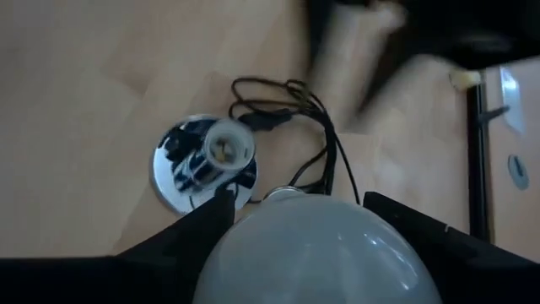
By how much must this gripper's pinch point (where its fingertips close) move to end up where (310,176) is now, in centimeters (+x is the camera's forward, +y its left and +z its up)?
(22.0, -3.8, -0.9)

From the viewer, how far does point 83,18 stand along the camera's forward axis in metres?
0.26

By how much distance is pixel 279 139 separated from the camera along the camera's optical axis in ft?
1.05

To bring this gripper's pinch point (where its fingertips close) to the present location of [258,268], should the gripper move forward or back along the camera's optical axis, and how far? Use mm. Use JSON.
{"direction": "back", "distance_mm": 47}

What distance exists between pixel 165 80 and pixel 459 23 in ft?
0.81

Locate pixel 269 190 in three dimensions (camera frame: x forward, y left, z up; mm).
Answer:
(295, 1, -40)

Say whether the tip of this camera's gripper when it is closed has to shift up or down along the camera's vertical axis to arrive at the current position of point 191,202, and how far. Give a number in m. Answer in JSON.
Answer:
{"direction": "down", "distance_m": 0.026}

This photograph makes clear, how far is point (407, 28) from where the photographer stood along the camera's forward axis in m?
0.15

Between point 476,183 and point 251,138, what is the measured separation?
0.47 m

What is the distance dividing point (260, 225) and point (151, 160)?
0.682 ft

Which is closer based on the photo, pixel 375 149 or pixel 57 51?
pixel 57 51

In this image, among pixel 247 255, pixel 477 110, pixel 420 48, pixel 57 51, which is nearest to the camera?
pixel 247 255

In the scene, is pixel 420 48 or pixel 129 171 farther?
pixel 129 171

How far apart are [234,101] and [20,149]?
18.8 centimetres

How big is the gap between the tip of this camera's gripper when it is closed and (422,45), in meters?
0.11

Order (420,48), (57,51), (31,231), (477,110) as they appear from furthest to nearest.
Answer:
1. (477,110)
2. (57,51)
3. (31,231)
4. (420,48)

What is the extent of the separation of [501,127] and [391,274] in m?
0.72

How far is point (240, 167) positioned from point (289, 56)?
0.22 meters

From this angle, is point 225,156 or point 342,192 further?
point 342,192

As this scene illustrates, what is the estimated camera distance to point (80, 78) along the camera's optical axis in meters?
0.24

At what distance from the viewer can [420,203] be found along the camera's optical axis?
408 millimetres

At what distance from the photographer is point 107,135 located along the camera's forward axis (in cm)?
23.8

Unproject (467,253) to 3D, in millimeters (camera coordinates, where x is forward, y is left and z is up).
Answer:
(59, -43, -22)

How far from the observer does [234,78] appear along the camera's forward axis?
316mm

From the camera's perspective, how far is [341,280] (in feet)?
0.20

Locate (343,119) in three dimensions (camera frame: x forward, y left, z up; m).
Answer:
(0.382, -0.102, 0.047)

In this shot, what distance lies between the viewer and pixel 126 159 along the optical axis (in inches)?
9.44
